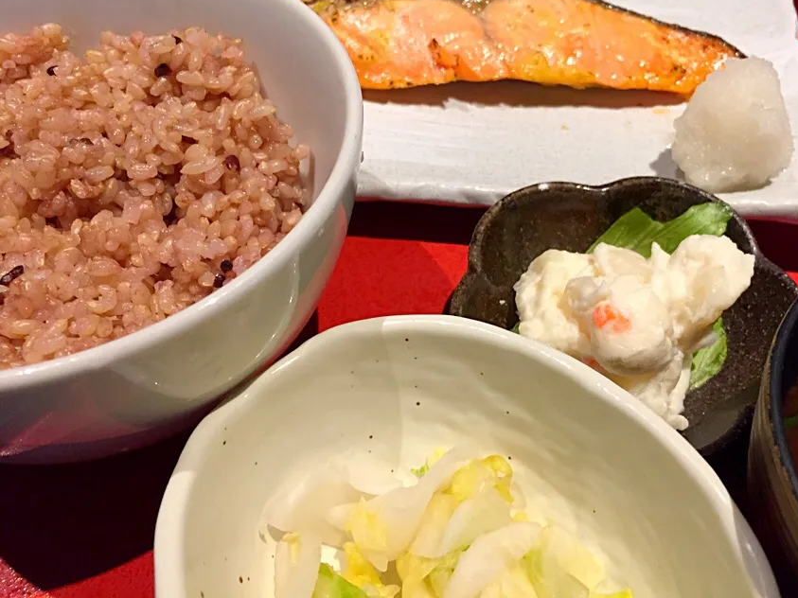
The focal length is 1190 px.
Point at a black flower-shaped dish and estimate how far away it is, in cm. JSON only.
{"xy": [579, 231], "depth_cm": 33.2}
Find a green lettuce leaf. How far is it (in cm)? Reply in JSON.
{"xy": [665, 233], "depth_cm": 32.5}
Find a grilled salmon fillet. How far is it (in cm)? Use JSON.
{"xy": [506, 36], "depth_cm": 40.1}
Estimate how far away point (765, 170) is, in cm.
35.5
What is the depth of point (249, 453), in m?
0.261
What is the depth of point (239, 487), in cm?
26.0
